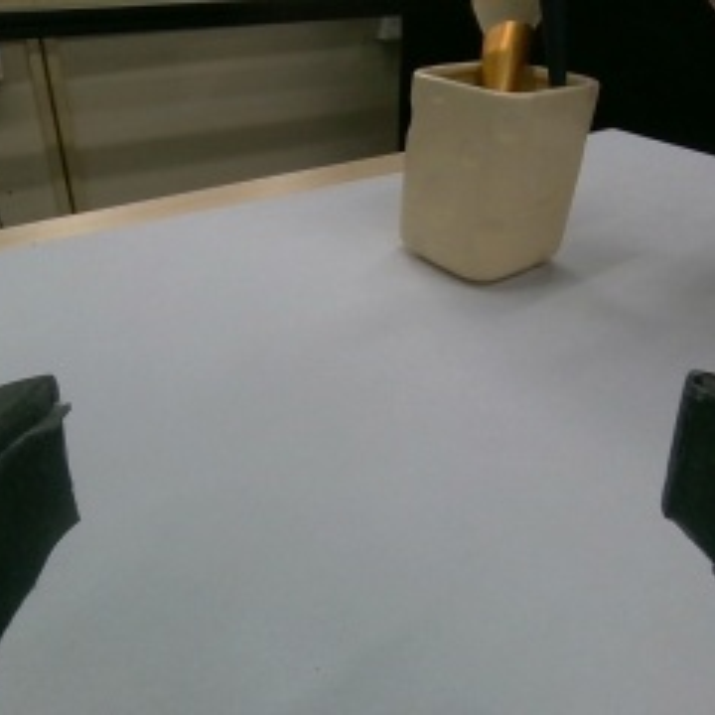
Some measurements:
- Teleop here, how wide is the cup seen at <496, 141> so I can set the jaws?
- Close to 3.7 inches.
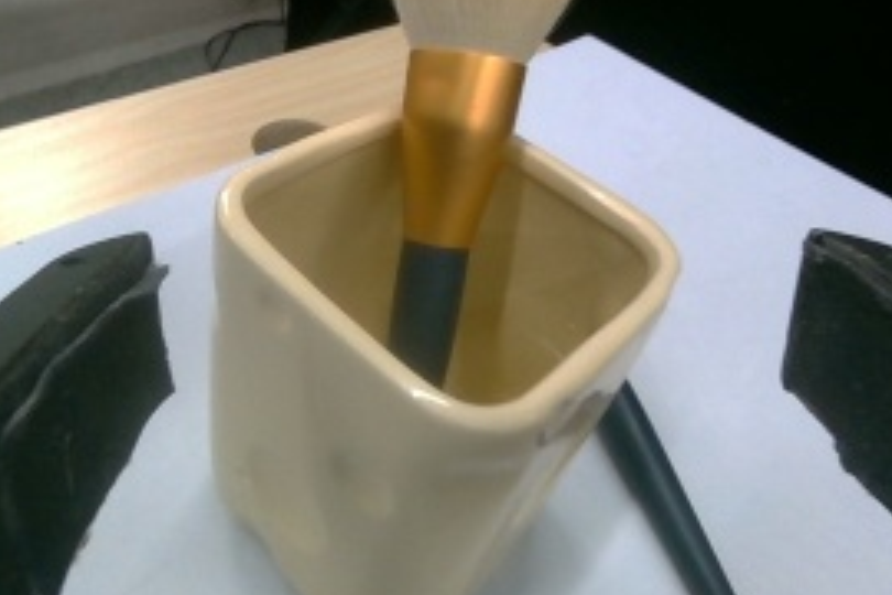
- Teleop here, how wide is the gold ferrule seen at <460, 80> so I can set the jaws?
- Close to 0.9 inches.
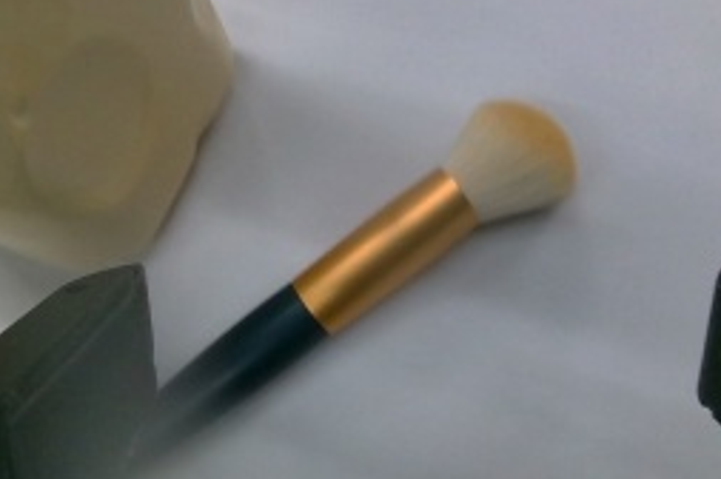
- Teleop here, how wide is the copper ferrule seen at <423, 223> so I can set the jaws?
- Close to 0.7 inches.
